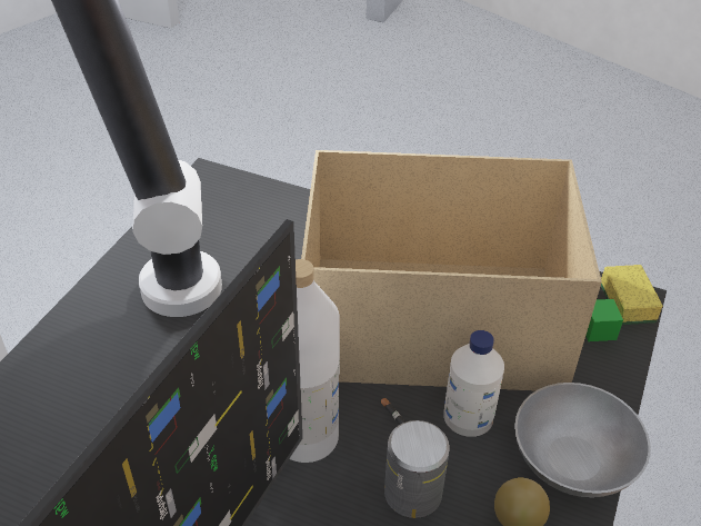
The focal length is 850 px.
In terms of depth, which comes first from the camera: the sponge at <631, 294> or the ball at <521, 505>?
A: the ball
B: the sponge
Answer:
A
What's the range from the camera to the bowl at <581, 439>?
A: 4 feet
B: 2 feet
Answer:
A
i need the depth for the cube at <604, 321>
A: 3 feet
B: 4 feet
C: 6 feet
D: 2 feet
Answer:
B
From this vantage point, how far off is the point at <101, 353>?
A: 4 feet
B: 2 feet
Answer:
A
